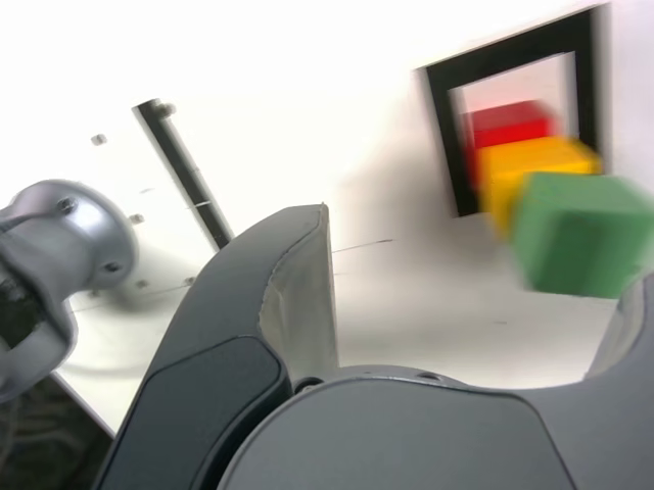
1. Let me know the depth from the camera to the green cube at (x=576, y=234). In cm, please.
about 15.4 centimetres
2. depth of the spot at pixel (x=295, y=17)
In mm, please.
about 233 millimetres
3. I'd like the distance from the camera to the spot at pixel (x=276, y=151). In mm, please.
about 279 millimetres
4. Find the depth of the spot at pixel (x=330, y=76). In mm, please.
about 247 millimetres
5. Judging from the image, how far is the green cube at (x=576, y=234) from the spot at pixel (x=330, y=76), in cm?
about 16.7 centimetres
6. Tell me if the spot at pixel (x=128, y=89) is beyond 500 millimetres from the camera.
nope
